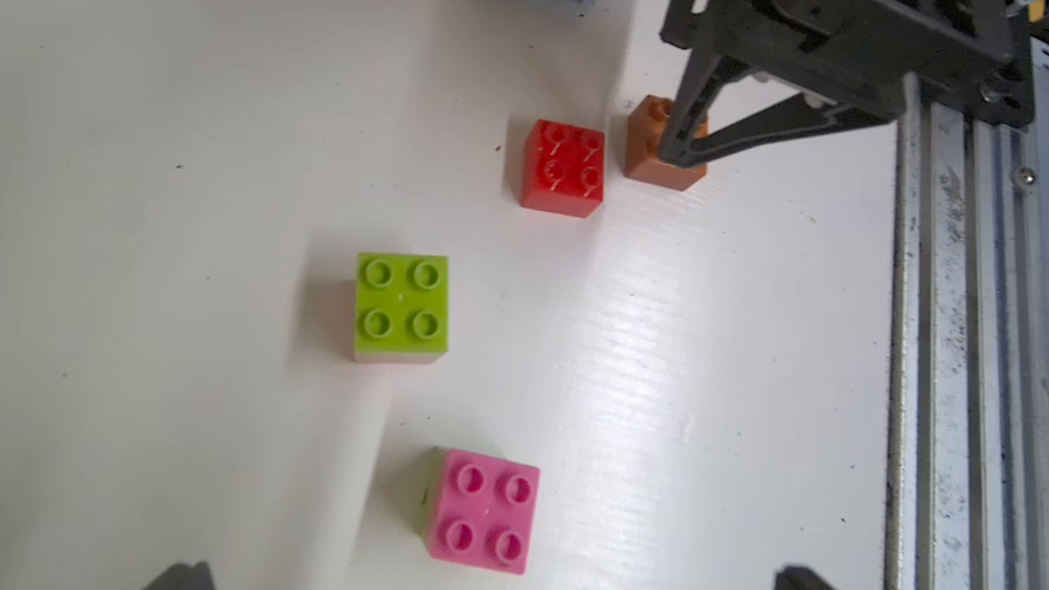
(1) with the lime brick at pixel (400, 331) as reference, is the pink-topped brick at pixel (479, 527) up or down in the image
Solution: down
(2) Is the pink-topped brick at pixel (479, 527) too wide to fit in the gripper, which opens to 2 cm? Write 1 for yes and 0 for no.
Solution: 1
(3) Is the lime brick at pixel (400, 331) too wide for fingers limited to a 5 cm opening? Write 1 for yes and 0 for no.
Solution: 0
